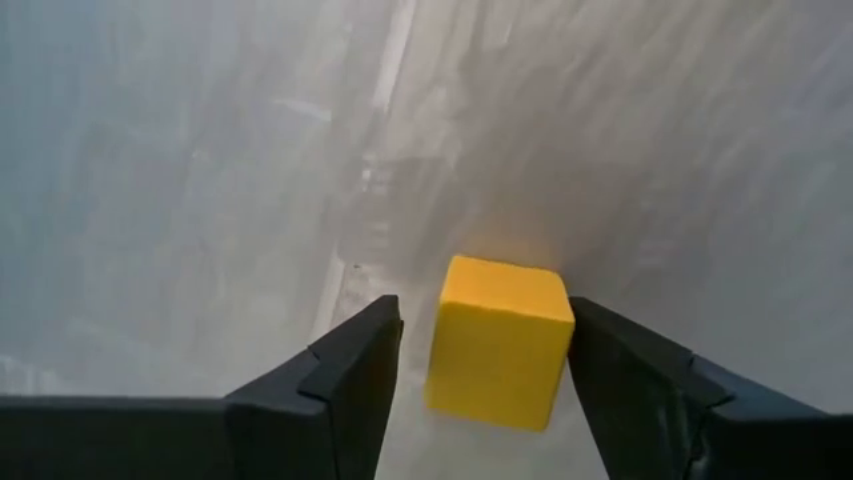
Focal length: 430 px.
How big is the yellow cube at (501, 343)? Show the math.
Real size ≈ 4.0 cm
Opposite edges: (489, 421), (514, 265)
Size in pixels = √((514 - 489)² + (421 - 265)²) = 158 px
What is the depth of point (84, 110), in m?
0.12
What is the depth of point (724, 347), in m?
0.12
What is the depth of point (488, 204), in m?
0.12
